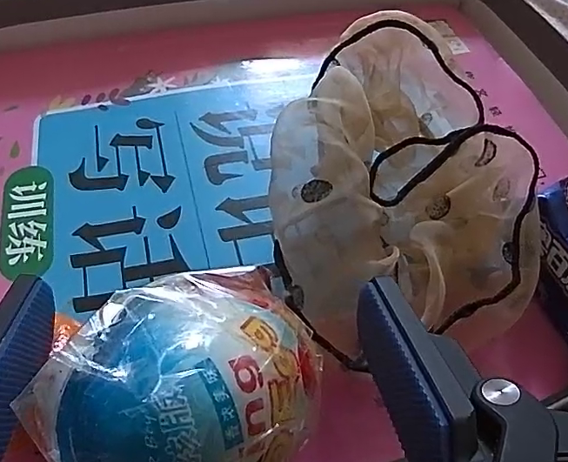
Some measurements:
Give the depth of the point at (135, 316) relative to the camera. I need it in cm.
9.7
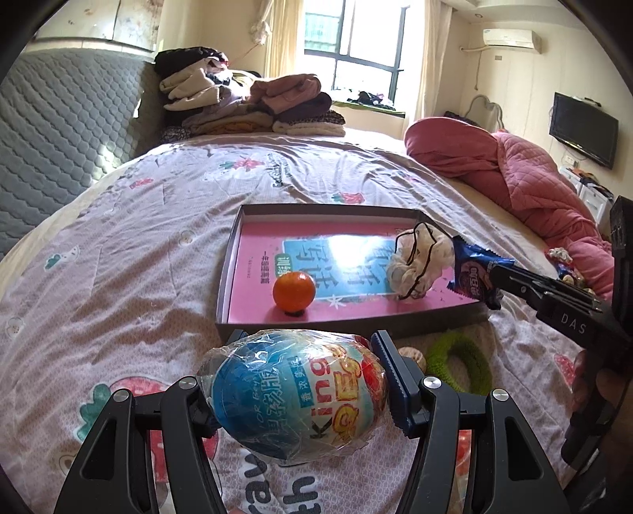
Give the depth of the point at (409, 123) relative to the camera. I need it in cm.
244.0
